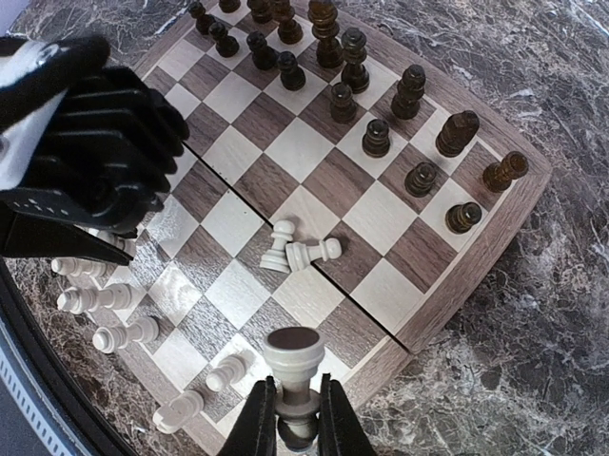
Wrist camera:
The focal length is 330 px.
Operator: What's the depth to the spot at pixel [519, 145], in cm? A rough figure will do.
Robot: approx. 16cm
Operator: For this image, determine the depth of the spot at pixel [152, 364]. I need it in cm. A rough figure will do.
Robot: approx. 19cm
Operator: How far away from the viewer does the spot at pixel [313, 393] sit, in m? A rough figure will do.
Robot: approx. 0.08m
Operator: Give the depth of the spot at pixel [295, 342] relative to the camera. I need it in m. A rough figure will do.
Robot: approx. 0.08m
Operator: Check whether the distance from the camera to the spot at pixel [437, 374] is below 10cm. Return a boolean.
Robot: false
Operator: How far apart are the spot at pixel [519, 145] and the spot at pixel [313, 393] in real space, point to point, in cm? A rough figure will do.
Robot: approx. 18cm
